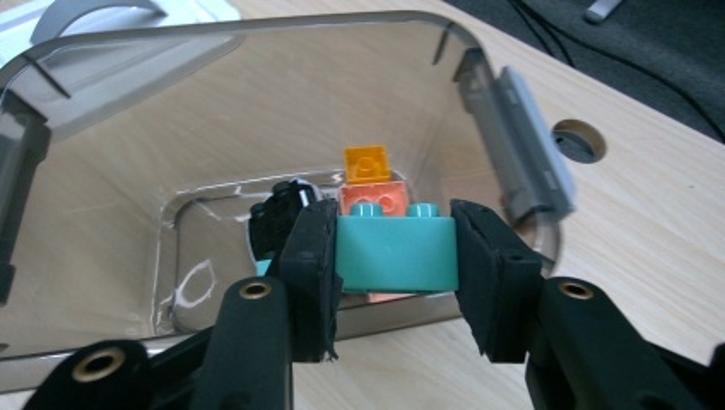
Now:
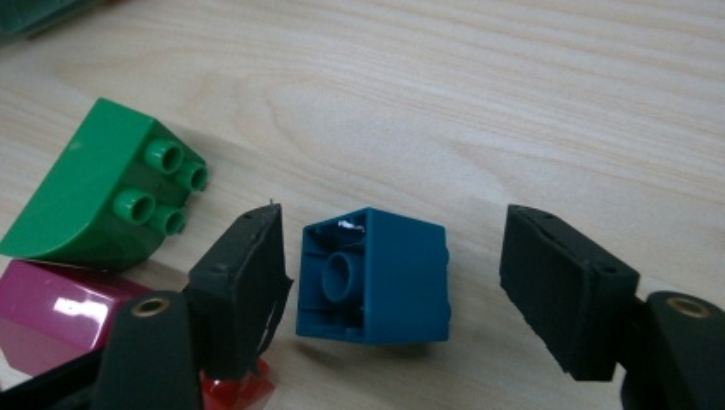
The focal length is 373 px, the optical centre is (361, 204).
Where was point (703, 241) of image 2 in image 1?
out of view
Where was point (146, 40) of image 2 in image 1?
[396, 356]
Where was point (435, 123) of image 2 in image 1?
out of view
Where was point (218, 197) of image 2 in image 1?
out of view
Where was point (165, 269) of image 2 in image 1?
out of view
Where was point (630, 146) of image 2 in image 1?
out of view
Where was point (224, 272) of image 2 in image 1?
on the gripper
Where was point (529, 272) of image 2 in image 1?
on the gripper
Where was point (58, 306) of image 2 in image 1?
out of view
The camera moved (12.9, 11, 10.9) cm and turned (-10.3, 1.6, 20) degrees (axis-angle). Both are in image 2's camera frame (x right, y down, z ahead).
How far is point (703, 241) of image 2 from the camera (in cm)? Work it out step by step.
Match in image 1: out of view, so can't triangulate
Depth: about 11.4 cm
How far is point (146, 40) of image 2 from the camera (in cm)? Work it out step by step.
Match in image 1: (396, 356)
Lens distortion: small
Corrected for the turn = (396, 356) rotated by (10.3, -1.6, -20) degrees = (420, 265)
Shift in x = 420 - 146 = 274 px
Pixels from centre = 420 - 361 = 59 px
Depth = (focal length * move right - pixels from centre * move ahead) / shift = (373 * 12.9 - 59 * 10.9) / 274 = (4811.7 - 643.1) / 274 = 4168.6 / 274 = 15.2 cm
